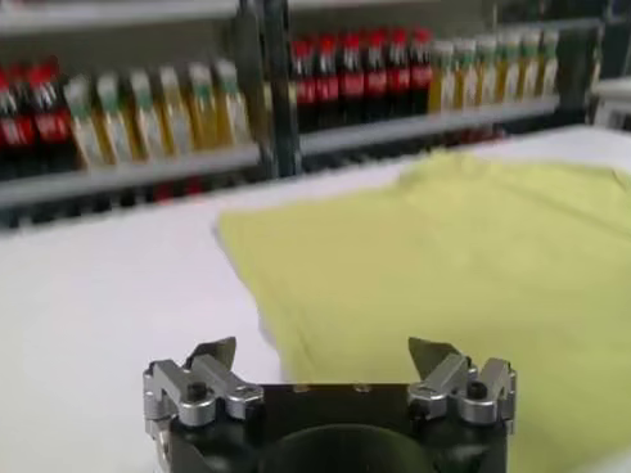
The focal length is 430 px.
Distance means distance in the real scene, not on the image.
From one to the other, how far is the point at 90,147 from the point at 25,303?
0.70 metres

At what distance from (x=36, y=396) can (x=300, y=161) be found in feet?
2.81

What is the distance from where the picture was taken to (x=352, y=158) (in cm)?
141.3

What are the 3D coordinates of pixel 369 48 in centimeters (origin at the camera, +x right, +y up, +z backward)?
(14.4, 50.3, -114.8)

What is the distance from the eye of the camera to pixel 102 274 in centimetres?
43.5

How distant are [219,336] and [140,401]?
0.08 m

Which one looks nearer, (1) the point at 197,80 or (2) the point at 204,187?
(1) the point at 197,80

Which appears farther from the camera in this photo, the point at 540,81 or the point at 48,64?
the point at 540,81

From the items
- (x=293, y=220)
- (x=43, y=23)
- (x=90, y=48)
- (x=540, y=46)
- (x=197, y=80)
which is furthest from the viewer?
(x=540, y=46)

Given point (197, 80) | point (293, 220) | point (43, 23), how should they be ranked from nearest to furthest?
1. point (293, 220)
2. point (43, 23)
3. point (197, 80)

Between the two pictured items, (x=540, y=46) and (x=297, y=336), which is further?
(x=540, y=46)

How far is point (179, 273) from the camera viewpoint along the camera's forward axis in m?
0.43

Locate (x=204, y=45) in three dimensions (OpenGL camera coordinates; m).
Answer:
(-0.332, 0.570, -1.261)

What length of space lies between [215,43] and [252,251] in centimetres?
103.2

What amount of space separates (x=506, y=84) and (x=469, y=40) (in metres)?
0.18

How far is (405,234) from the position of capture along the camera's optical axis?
18.81 inches

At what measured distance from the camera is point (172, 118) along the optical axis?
1031 millimetres

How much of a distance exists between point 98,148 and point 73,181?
98 mm

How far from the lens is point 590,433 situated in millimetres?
245

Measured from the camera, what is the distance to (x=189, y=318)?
364 mm

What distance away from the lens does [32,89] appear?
3.006 feet

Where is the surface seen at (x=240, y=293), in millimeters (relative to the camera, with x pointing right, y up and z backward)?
(-70, -54, -395)

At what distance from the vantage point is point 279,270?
1.389ft
